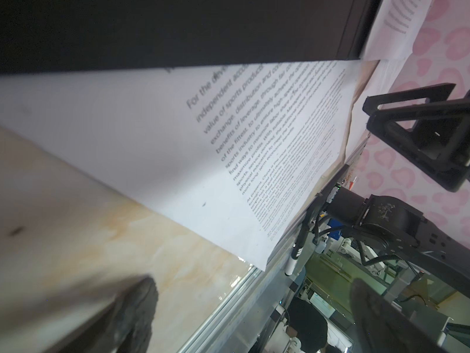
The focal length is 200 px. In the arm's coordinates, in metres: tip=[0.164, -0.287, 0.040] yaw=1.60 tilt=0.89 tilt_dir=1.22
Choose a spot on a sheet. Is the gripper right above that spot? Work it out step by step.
Sheet: pixel (217, 143)
Going straight down, the gripper lands at: (198, 239)
Gap right in the image ≈ 0.021 m
Gap up in the image ≈ 0.051 m
Image right, in the arm's axes = (cos(yaw), sin(yaw)) = (cos(1.60), sin(1.60)) = (-0.029, 1.000)
Image up, in the arm's axes = (-sin(yaw), cos(yaw)) = (-1.000, -0.029)
Move = gap right · image right + gap up · image up = 0.021 · (-0.029, 1.000) + 0.051 · (-1.000, -0.029) = (-0.052, 0.020) m
New position = tip + move = (0.164, -0.287) + (-0.052, 0.020) = (0.112, -0.267) m
Distance to move = √((-0.052)² + 0.020²) = 0.056 m
Lined up (within 0.02 m)? 0.056 ≥ 0.02, so no
